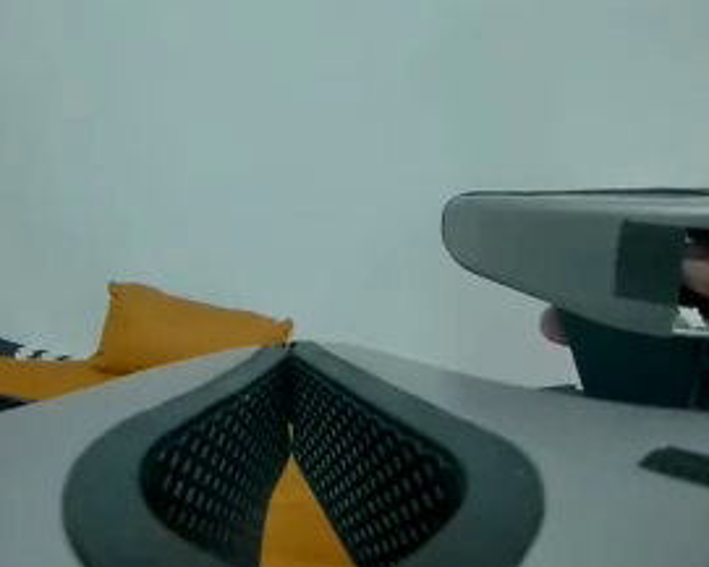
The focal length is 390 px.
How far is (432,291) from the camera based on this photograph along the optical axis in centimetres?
79.1

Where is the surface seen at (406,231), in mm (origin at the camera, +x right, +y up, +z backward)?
(100, 96, -758)

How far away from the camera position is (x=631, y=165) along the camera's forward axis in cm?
74.4

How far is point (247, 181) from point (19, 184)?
1.756ft

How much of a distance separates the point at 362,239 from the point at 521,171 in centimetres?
33.6

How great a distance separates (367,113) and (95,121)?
0.563m

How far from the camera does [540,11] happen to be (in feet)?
2.122

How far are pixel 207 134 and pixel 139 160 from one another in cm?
15.5

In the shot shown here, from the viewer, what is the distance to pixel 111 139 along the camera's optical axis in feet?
2.169

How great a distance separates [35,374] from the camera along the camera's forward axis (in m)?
0.655

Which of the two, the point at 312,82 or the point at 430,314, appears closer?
the point at 312,82

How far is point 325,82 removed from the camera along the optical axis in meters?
0.669

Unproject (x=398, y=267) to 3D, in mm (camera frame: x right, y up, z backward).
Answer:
(85, 29, -775)

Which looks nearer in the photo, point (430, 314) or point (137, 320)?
point (137, 320)

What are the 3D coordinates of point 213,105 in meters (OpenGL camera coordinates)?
(-0.267, 0.334, -0.664)

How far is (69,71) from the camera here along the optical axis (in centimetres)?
60.2

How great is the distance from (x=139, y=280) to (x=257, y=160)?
0.358 meters

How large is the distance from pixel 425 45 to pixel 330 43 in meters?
0.183

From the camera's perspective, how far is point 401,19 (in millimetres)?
641

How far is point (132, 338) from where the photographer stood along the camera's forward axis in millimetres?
660
